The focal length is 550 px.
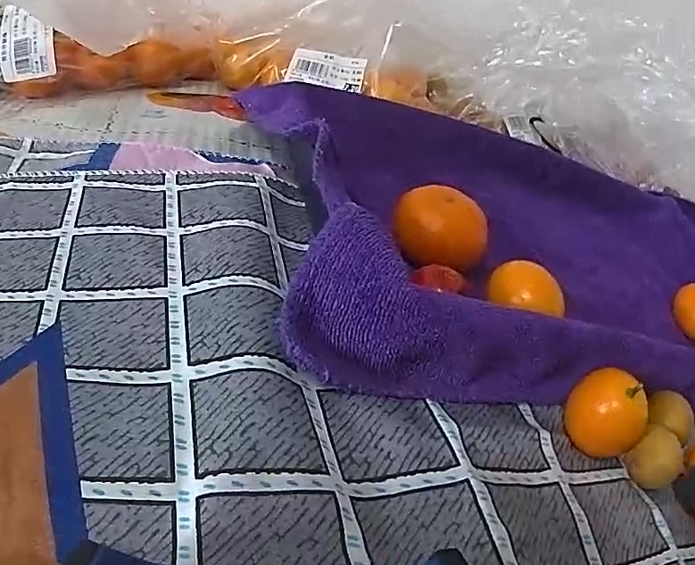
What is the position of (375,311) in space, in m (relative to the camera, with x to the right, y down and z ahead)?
(0.008, 0.008, 0.157)

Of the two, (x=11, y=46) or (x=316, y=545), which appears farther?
(x=11, y=46)

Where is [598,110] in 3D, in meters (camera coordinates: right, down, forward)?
(0.206, -0.150, 0.405)

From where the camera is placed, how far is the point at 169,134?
29.2 centimetres

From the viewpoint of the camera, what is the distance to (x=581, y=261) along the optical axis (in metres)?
0.313

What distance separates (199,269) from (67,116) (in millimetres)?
173

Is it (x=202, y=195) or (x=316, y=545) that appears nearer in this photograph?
(x=316, y=545)

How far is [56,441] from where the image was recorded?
0.119 metres

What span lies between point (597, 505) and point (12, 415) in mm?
184

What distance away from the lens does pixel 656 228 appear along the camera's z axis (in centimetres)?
39.4

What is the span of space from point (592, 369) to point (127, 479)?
0.159 metres

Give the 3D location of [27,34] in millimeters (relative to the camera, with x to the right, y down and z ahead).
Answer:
(-179, -163, 268)

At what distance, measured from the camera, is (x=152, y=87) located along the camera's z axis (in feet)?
1.166

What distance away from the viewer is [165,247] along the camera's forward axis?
7.84 inches

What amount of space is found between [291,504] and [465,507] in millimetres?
51

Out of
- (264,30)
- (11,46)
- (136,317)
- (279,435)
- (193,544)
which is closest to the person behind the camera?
(193,544)

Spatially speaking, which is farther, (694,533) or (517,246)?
(517,246)

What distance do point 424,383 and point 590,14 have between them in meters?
0.376

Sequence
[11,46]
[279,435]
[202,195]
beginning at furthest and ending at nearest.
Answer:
[11,46]
[202,195]
[279,435]

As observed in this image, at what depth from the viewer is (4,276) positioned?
166mm

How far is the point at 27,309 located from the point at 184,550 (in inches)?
3.88

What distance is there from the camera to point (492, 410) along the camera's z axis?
0.182 m

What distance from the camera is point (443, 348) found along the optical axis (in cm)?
16.4
